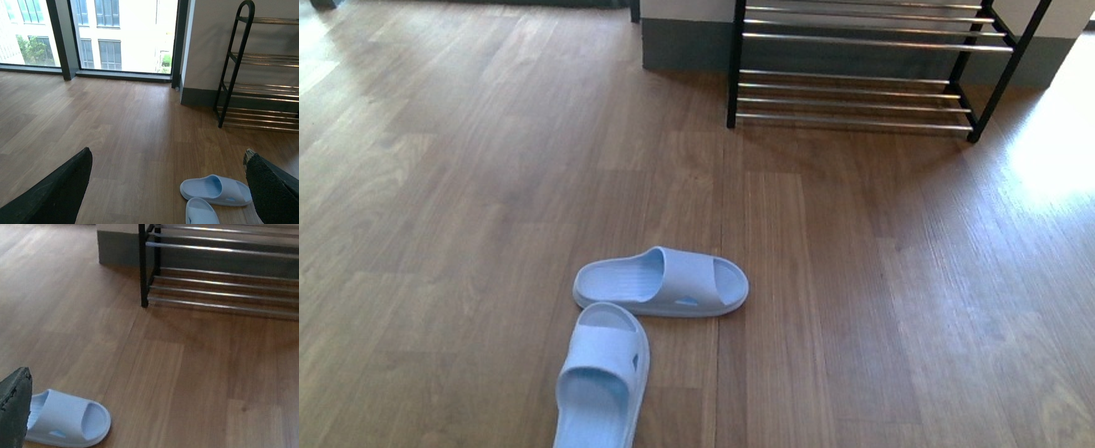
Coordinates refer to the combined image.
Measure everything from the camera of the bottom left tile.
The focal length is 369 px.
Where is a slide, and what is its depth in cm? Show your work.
Position in the image: (66, 418)
Opposite edges: (64, 447), (74, 396)
Size in pixels = √((74 - 64)² + (447 - 396)²) = 52 px
Real size ≈ 9.2 cm
Depth = focal length × real size / size in pixels = 369 × 9.2 / 52 = 65.3 cm
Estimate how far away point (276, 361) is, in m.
0.850
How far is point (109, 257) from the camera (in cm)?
121.9
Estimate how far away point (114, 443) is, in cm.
67.8
